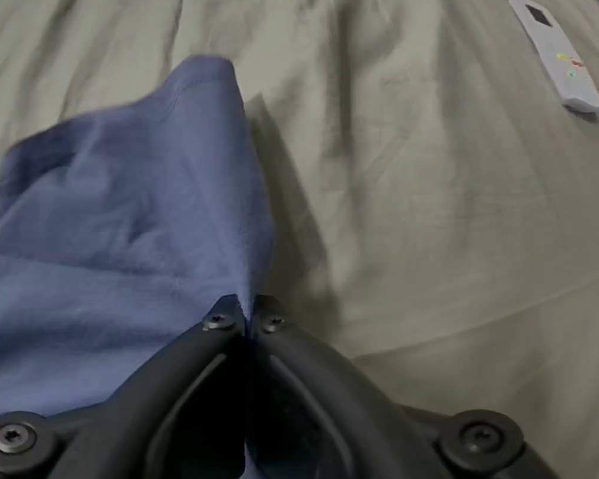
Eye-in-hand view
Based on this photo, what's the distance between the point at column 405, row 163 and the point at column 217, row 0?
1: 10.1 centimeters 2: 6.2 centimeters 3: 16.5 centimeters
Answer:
3: 16.5 centimeters
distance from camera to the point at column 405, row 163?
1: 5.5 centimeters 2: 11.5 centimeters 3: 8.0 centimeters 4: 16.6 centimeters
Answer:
4: 16.6 centimeters
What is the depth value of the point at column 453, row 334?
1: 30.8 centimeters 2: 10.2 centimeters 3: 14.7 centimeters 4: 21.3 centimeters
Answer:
3: 14.7 centimeters
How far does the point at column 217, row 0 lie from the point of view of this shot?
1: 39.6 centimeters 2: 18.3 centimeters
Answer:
2: 18.3 centimeters
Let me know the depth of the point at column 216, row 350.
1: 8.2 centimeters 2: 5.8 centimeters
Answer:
1: 8.2 centimeters
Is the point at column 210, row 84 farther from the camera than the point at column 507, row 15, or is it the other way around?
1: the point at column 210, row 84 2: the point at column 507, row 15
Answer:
2: the point at column 507, row 15
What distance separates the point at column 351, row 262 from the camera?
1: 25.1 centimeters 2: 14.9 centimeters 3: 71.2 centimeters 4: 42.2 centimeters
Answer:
2: 14.9 centimeters
